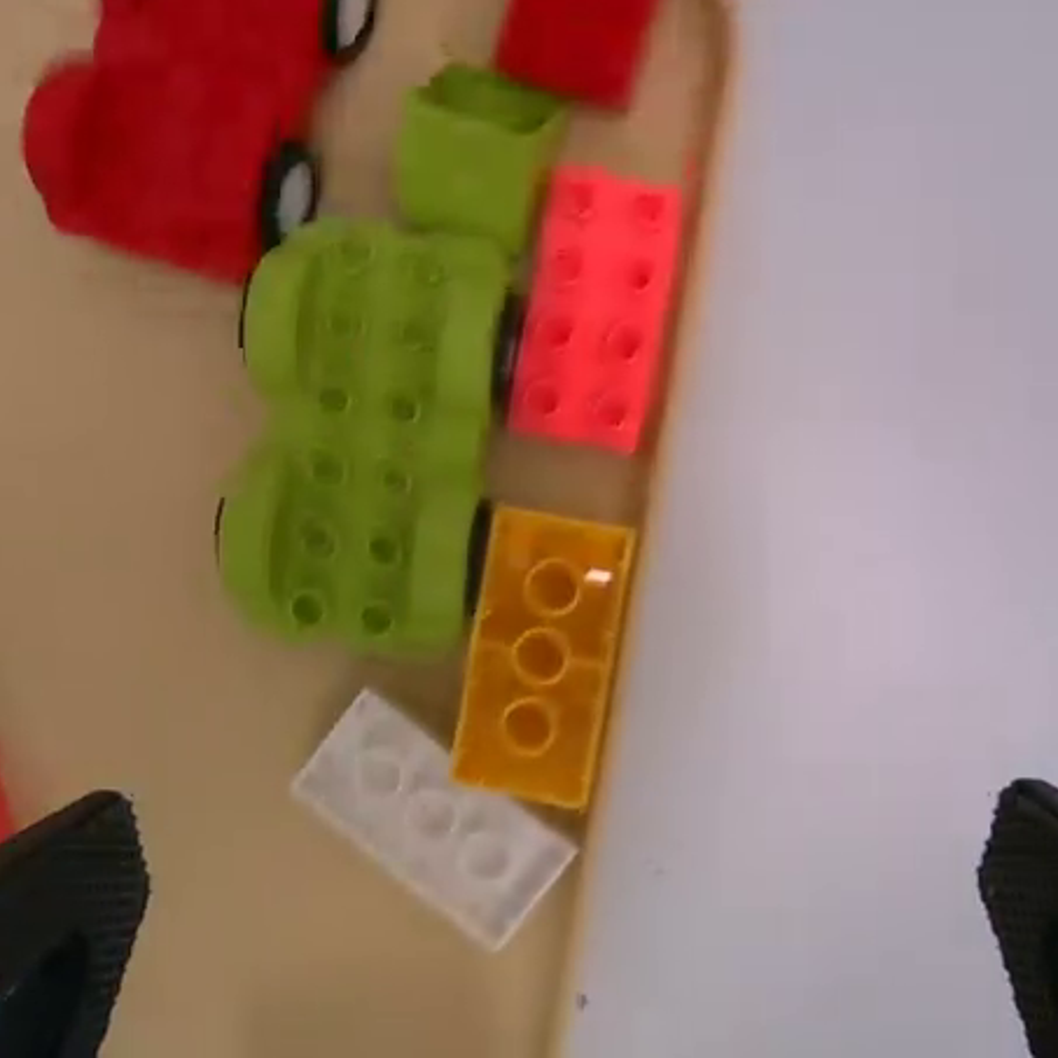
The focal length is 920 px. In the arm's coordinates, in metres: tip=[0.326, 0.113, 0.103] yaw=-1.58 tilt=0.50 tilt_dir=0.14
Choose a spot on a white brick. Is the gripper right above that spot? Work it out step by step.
White brick: pixel (430, 813)
Going straight down, the gripper lands at: (607, 681)
Error right in the image ≈ -0.044 m
Error up in the image ≈ -0.034 m
Image right, in the arm's axes = (cos(yaw), sin(yaw)) = (cos(-1.58), sin(-1.58)) = (-0.009, -1.000)
Image up, in the arm's axes = (-sin(yaw), cos(yaw)) = (1.000, -0.009)
Move = error right · image right + error up · image up = -0.044 · (-0.009, -1.000) + (-0.034) · (1.000, -0.009) = (-0.034, 0.044) m
Target = tip + move = (0.326, 0.113) + (-0.034, 0.044) = (0.292, 0.157) m
Distance to move = √((-0.034)² + 0.044²) = 0.056 m
Lined up (within 0.02 m)? 0.056 ≥ 0.02, so no
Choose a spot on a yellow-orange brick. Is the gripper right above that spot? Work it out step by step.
Yellow-orange brick: pixel (543, 650)
Going straight down, the gripper lands at: (607, 681)
Error right in the image ≈ -0.014 m
Error up in the image ≈ 0.007 m
Image right, in the arm's axes = (cos(yaw), sin(yaw)) = (cos(-1.58), sin(-1.58)) = (-0.009, -1.000)
Image up, in the arm's axes = (-sin(yaw), cos(yaw)) = (1.000, -0.009)
Move = error right · image right + error up · image up = -0.014 · (-0.009, -1.000) + 0.007 · (1.000, -0.009) = (0.007, 0.014) m
Target = tip + move = (0.326, 0.113) + (0.007, 0.014) = (0.333, 0.127) m
Distance to move = √(0.007² + 0.014²) = 0.016 m
Lined up (within 0.02 m)? 0.016 < 0.02, so yes
